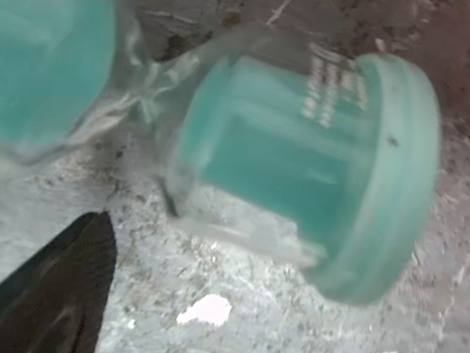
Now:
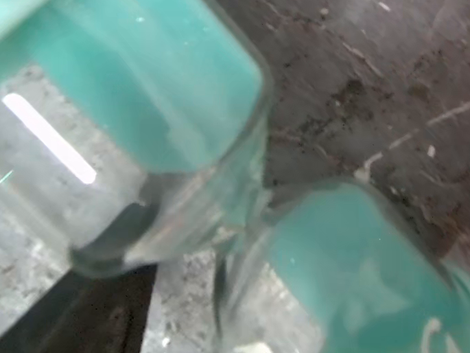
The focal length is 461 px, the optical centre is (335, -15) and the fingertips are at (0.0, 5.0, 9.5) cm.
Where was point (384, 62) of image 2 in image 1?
[190, 10]
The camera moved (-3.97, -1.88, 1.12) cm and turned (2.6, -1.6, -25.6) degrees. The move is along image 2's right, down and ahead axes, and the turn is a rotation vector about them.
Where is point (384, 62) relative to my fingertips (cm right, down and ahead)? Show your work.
In image 1: (190, 10)
Lens distortion: small
Corrected for the turn = (190, 10) rotated by (-2.6, 1.6, 25.6) degrees = (202, -32)
Disparity in x = 202 - 384 = -182 px
Pixels from centre = 202 - 335 = -133 px
Depth = (focal length * move right - pixels from centre * move ahead) / disparity = (461 * (-3.97) - (-133) * 1.12) / (-182) = (-1830.17 - (-148.96)) / (-182) = -1681.21 / (-182) = 9.2 cm
Right of the camera = (x - centre x) * depth / focal length = (384 - 335) * 9.2 / 461 = 1.0 cm
Down from the camera = (y - centre y) * depth / focal length = (62 - (-15)) * 9.2 / 461 = 1.5 cm
Offset = (right, down, depth) - fingertips = (1.0, 1.5, 9.2) - (0.0, 5.0, 9.5) = (1.0, -3.5, -0.3) cm
Between the fingers? no
